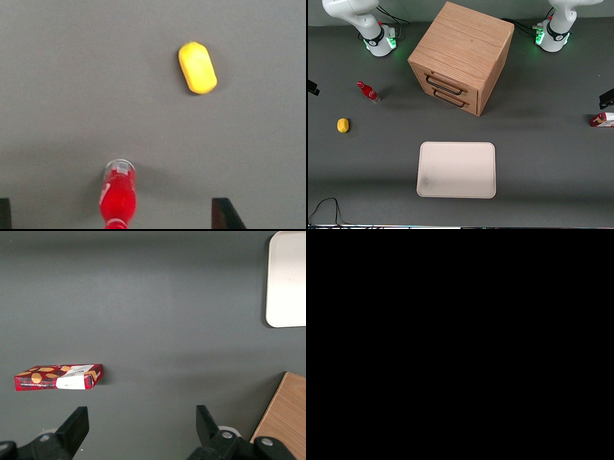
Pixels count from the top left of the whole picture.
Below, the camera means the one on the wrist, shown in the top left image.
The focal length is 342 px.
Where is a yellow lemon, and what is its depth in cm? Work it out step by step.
Position in the image: (197, 68)
Edge pixels: (189, 43), (205, 93)
Size in the image = √((205 − 189)² + (93 − 43)²) = 52 px
True size ≈ 8.1 cm
Distance = focal length × true size / size in the image = 342 × 8.1 / 52 = 53.3 cm
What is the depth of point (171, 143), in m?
0.57
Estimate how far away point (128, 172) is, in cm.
54.9
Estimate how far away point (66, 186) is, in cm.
58.3
